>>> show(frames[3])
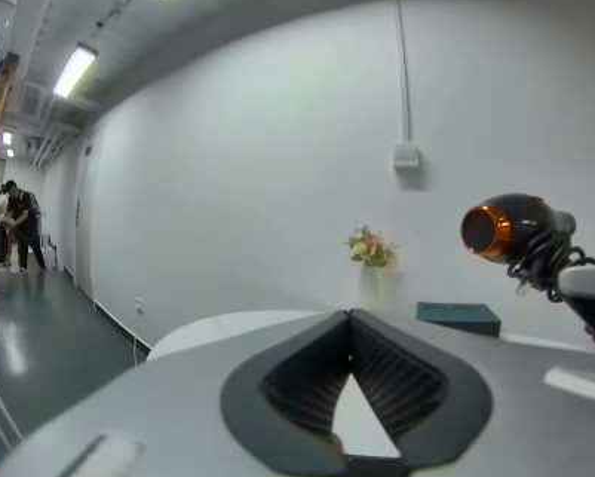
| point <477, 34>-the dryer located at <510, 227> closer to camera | The dryer located at <510, 227>. |
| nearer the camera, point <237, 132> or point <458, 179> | Point <458, 179>. |
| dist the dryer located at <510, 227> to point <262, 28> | 149 centimetres. |
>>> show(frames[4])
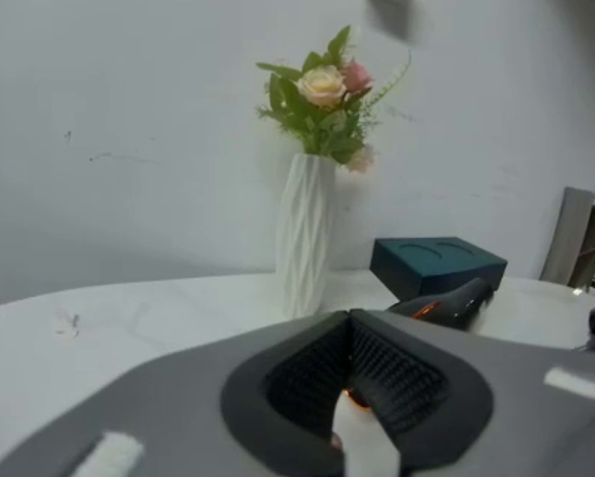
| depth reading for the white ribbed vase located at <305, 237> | 24 centimetres. |
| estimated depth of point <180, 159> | 32 centimetres. |
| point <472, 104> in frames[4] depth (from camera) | 34 centimetres. |
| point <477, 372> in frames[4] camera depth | 5 centimetres. |
